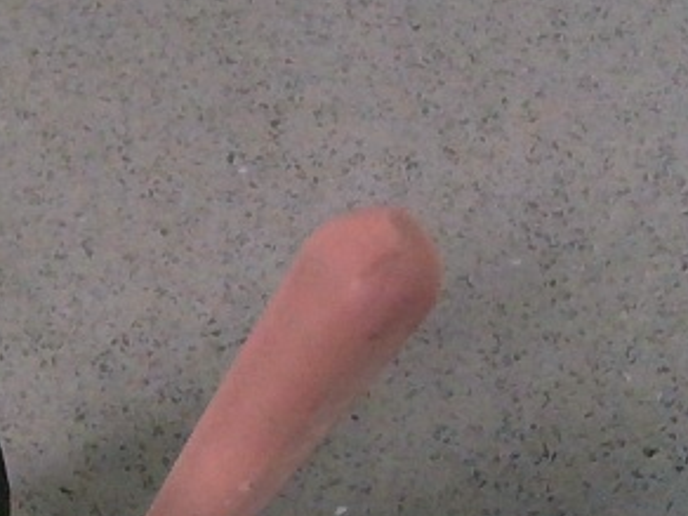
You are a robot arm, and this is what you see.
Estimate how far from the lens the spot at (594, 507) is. About 25.1 cm.
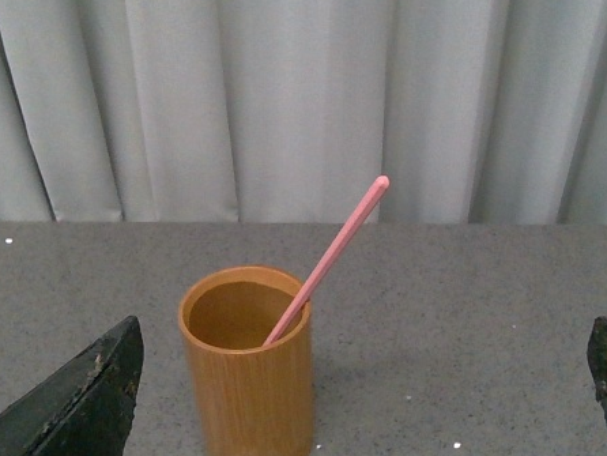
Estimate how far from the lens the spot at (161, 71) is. About 53.9 cm.
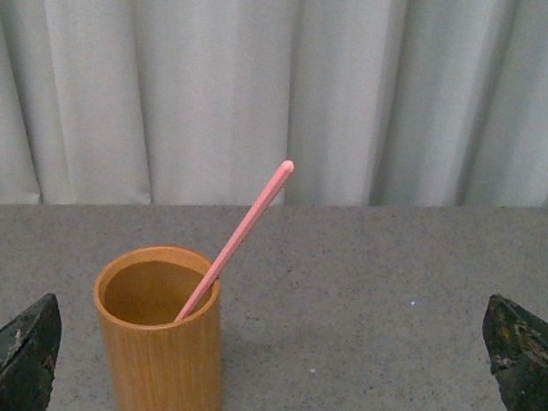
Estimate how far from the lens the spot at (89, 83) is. About 53.6 cm.
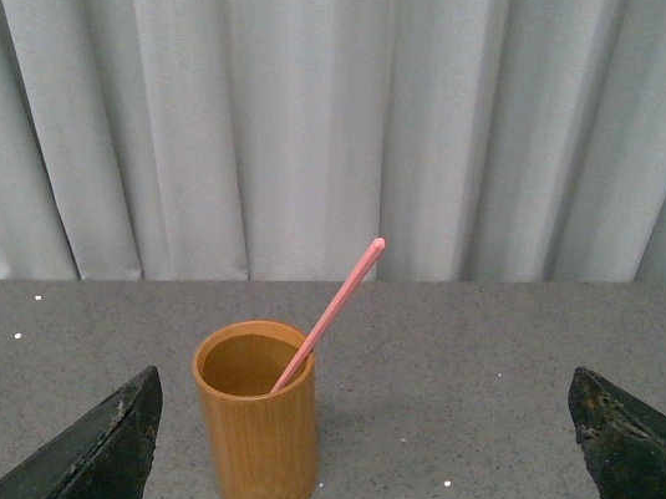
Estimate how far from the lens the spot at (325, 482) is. About 38.7 cm.
